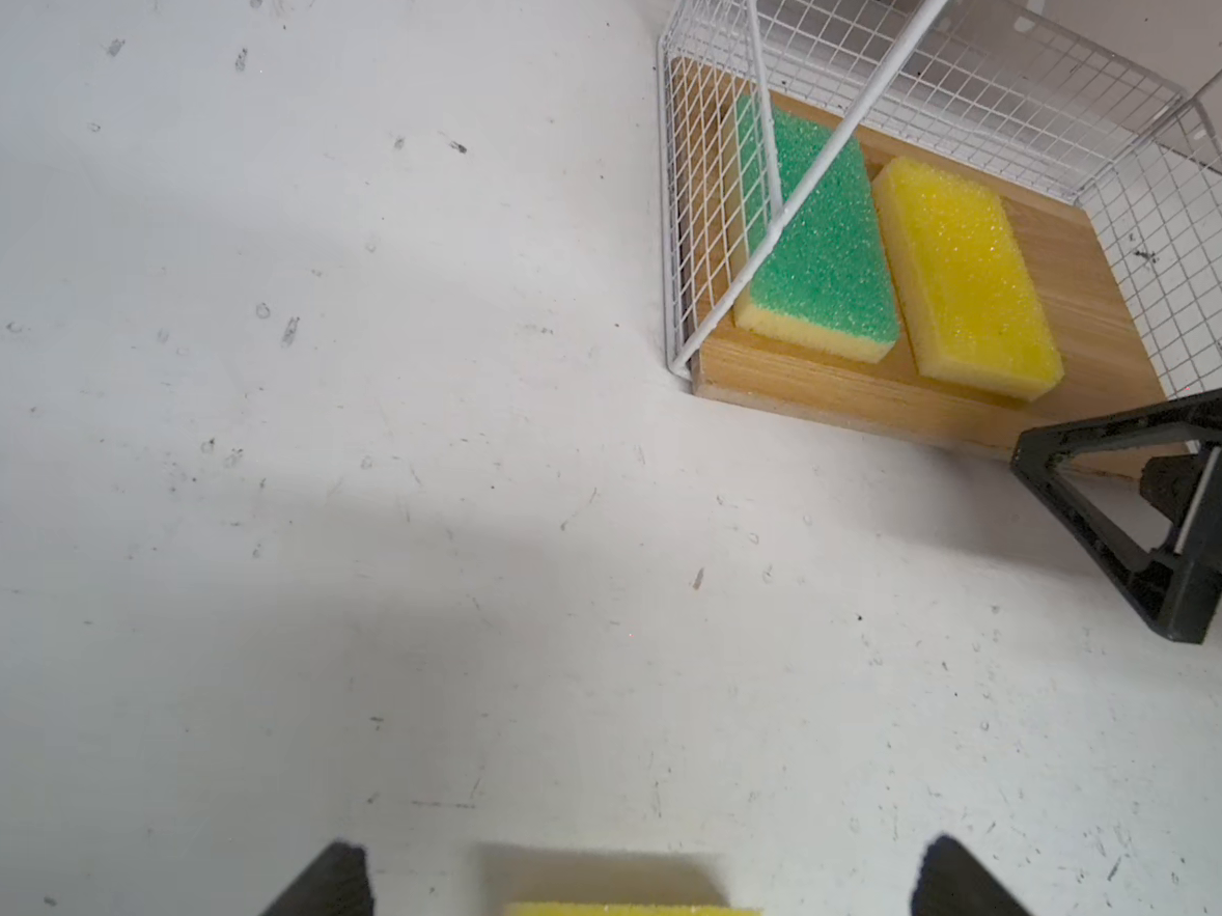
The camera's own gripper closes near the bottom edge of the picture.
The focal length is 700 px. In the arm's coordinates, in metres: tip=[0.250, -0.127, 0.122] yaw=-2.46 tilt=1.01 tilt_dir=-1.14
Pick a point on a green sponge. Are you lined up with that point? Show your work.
Green sponge: pixel (818, 297)
Going straight down, the gripper lands at: (474, 878)
Offset right in the picture ≈ 0.110 m
Offset up in the picture ≈ 0.191 m
Picture right, in the arm's axes = (cos(yaw), sin(yaw)) = (cos(-2.46), sin(-2.46)) = (-0.777, -0.630)
Picture up, in the arm's axes = (-sin(yaw), cos(yaw)) = (0.630, -0.777)
Move = offset right × picture right + offset up × picture up = 0.110 × (-0.777, -0.630) + 0.191 × (0.630, -0.777) = (0.035, -0.218) m
New position = tip + move = (0.250, -0.127) + (0.035, -0.218) = (0.285, -0.345) m
Distance to move = √(0.035² + (-0.218)²) = 0.221 m
Lined up (within 0.02 m)? 0.221 ≥ 0.02, so no
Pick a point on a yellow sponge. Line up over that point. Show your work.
Yellow sponge: pixel (984, 344)
Going straight down, the gripper lands at: (474, 878)
Offset right in the picture ≈ 0.197 m
Offset up in the picture ≈ 0.194 m
Picture right, in the arm's axes = (cos(yaw), sin(yaw)) = (cos(-2.46), sin(-2.46)) = (-0.777, -0.630)
Picture up, in the arm's axes = (-sin(yaw), cos(yaw)) = (0.630, -0.777)
Move = offset right × picture right + offset up × picture up = 0.197 × (-0.777, -0.630) + 0.194 × (0.630, -0.777) = (-0.031, -0.275) m
New position = tip + move = (0.250, -0.127) + (-0.031, -0.275) = (0.219, -0.402) m
Distance to move = √((-0.031)² + (-0.275)²) = 0.277 m
Lined up before moving (within 0.02 m)? 0.277 ≥ 0.02, so no
